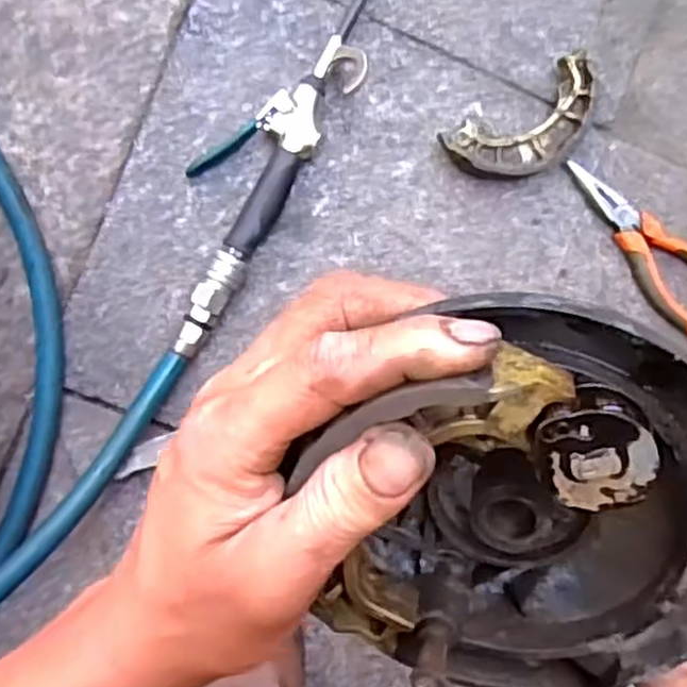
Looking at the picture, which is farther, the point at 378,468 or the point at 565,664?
the point at 565,664

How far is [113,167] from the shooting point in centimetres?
51.5

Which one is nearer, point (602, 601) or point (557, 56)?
point (602, 601)

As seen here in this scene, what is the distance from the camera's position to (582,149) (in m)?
0.559

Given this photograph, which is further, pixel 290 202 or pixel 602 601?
pixel 290 202

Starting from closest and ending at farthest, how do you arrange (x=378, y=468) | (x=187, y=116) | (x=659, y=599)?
(x=378, y=468)
(x=659, y=599)
(x=187, y=116)

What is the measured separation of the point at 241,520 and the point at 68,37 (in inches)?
15.60

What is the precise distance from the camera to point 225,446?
0.222 m

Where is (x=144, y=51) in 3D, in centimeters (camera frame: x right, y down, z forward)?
(-12.7, -18.7, 50.9)

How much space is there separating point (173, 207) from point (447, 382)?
0.351 m

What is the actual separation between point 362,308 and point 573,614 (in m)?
0.137

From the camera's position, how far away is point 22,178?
0.502m

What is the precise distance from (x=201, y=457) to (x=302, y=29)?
0.381 m

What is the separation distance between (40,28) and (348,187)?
0.217 meters

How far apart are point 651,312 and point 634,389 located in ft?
1.200

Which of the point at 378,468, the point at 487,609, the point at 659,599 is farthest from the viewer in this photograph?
the point at 487,609

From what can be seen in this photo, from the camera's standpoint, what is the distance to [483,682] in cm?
29.0

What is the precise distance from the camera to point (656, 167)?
56.5 centimetres

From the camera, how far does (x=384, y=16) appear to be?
53.0 cm

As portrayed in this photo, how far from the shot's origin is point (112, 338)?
0.511 m

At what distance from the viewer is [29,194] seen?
0.501 metres

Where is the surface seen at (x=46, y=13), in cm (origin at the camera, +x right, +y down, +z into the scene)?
(-18.6, -20.7, 50.0)

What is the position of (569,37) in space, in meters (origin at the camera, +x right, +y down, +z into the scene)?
(0.159, -0.215, 0.550)
